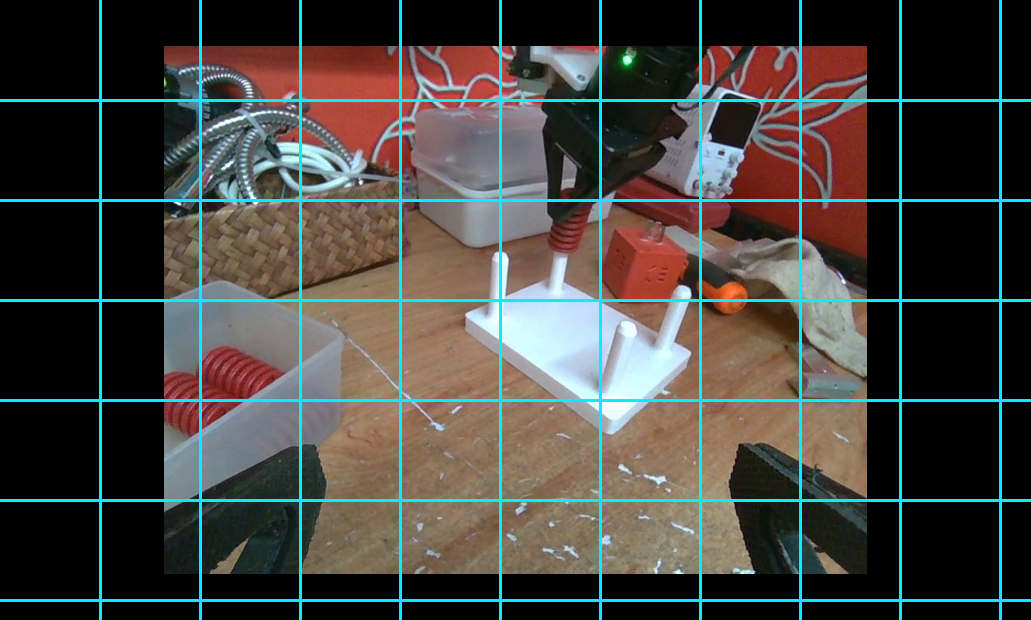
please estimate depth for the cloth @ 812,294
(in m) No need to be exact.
It's about 0.39m away.
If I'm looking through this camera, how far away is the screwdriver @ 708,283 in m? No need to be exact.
0.45m.
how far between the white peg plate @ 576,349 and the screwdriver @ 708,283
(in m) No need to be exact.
They're about 0.19m apart.
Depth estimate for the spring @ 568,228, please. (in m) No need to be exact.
0.37m, roughly.
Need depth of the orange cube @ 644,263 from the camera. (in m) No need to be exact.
0.42m or so.
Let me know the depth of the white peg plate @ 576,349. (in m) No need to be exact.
Approximately 0.35m.
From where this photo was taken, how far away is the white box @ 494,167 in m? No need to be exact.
That's 0.47m.
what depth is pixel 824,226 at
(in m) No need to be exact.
Pixel 824,226 sits about 0.62m away.
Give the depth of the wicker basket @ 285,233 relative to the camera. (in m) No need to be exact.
I'd estimate 0.36m.
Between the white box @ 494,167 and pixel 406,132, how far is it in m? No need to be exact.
About 0.19m, straight-line.
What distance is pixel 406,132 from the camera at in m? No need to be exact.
Maybe 0.58m.
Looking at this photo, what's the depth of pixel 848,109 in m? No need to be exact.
The depth is 0.57m.
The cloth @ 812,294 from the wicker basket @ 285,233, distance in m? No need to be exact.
It's about 0.47m.
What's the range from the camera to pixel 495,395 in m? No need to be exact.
0.32m, roughly.
